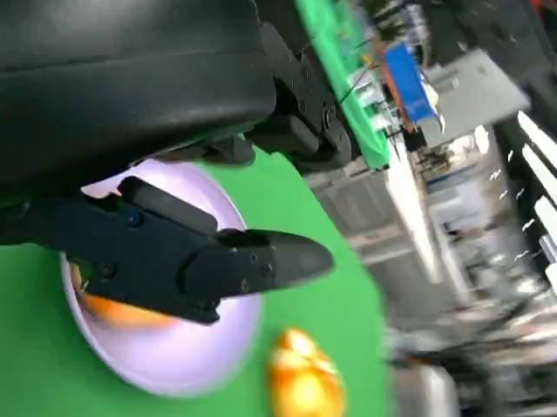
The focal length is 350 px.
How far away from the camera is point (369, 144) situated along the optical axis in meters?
1.028

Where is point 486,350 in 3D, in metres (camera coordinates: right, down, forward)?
(1.375, 0.943, 2.223)

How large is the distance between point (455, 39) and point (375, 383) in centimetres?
225.7

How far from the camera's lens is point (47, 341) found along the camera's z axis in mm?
202

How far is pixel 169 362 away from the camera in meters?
0.261

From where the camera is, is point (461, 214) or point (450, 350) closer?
point (450, 350)

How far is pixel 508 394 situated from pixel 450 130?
193.5cm

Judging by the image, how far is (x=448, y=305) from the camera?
2.337m

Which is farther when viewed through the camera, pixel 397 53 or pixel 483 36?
pixel 483 36

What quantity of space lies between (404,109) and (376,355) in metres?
0.765

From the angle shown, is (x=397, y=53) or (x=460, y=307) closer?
(x=397, y=53)

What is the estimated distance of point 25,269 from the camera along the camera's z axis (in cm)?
20.5

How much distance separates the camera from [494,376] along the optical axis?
214.3 cm

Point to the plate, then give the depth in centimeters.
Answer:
[181,356], 27.3 centimeters

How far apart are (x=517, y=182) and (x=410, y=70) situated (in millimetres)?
4481

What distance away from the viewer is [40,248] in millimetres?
216

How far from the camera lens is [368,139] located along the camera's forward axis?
102.5cm

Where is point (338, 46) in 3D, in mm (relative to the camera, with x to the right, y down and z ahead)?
(170, -460, 964)
